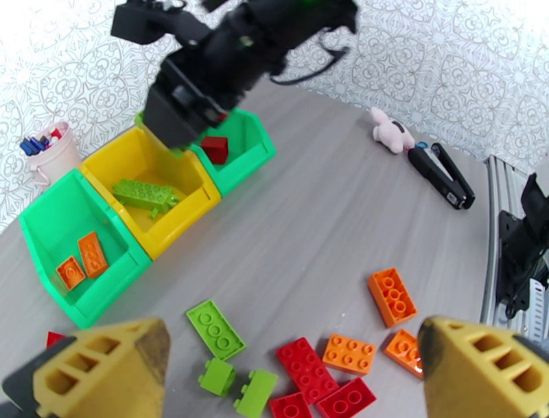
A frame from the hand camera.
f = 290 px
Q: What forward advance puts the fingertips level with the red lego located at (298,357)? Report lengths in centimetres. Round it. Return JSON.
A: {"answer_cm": 9}
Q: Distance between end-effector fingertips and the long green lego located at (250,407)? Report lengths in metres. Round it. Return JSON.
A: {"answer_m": 0.16}
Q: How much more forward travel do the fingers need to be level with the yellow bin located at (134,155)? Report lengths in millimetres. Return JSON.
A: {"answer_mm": 322}
